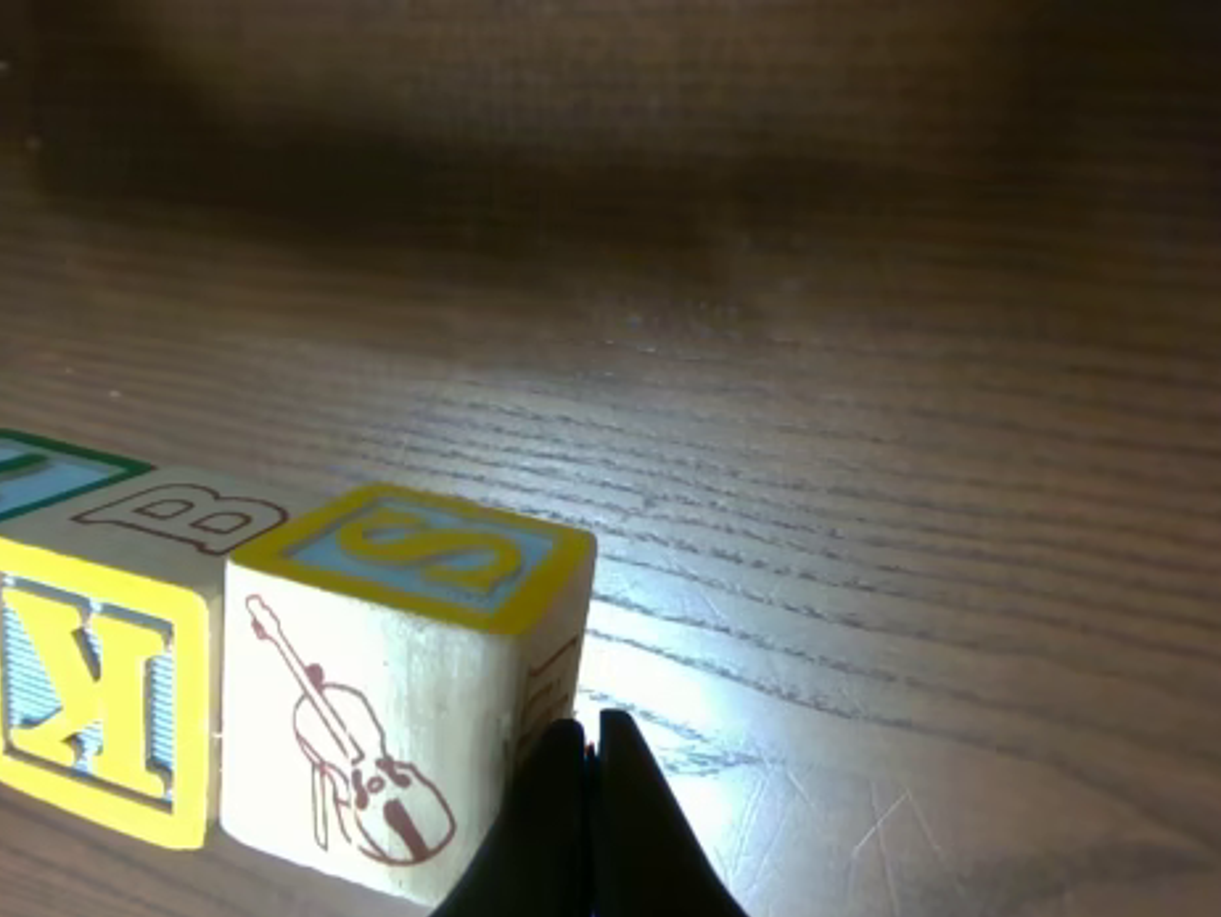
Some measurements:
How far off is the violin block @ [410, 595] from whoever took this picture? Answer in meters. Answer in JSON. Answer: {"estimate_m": 0.081}
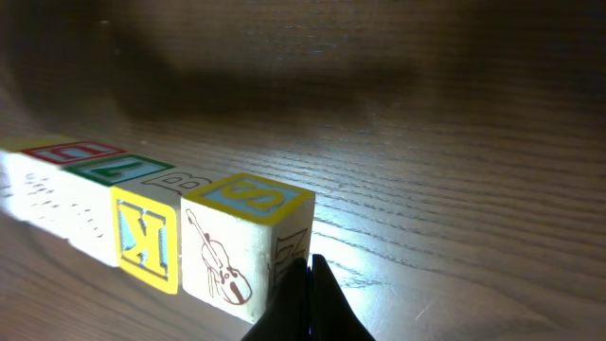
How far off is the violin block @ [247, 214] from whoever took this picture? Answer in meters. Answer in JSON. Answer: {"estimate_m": 0.081}
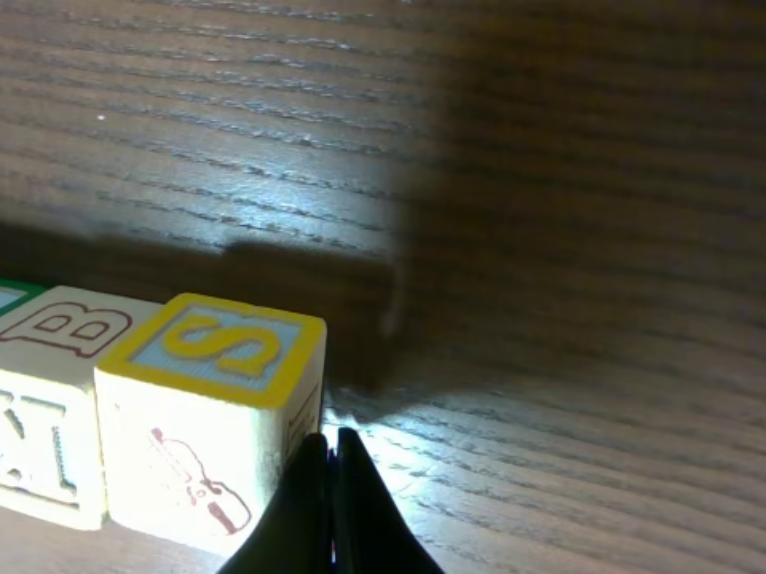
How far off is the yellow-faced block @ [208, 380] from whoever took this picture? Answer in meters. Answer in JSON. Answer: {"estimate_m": 0.075}
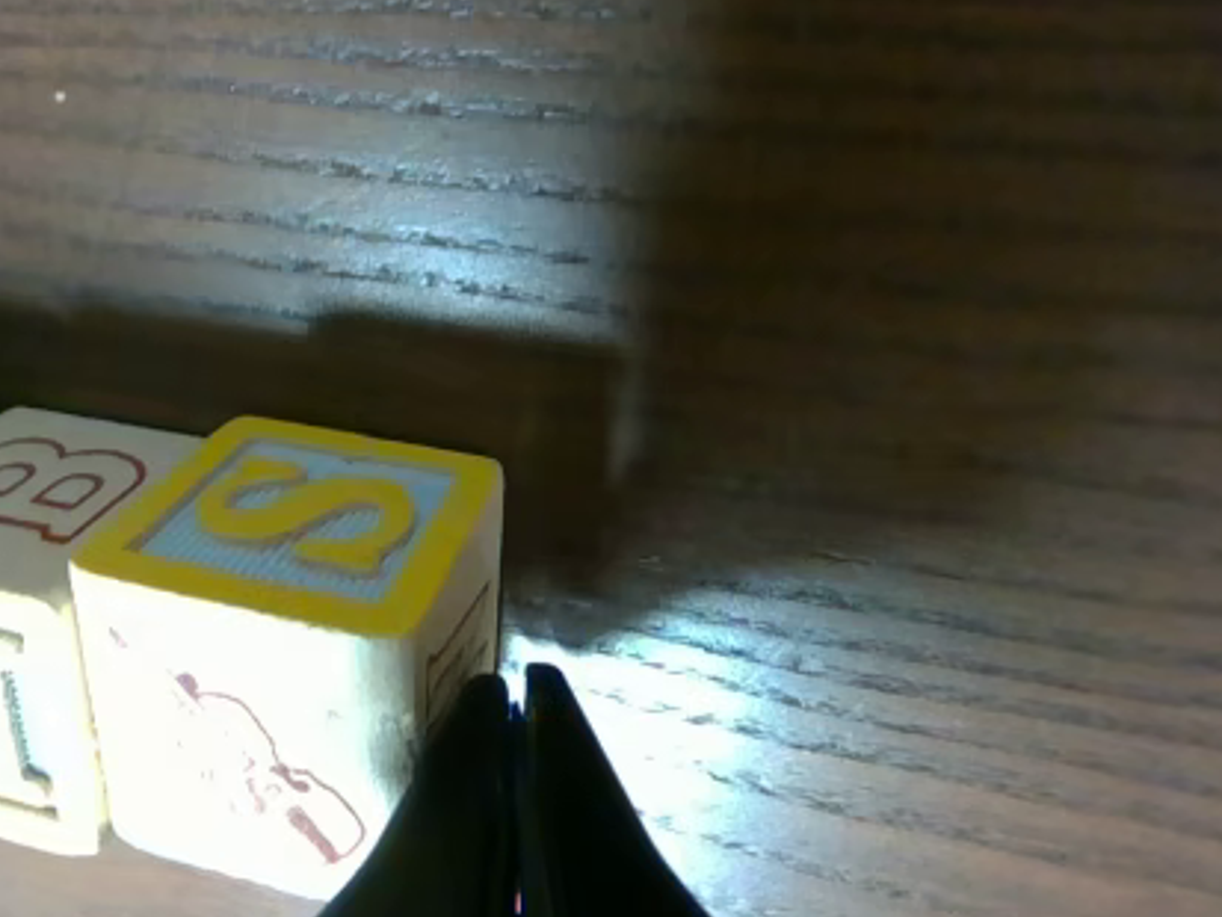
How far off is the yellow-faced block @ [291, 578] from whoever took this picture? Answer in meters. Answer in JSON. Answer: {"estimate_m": 0.078}
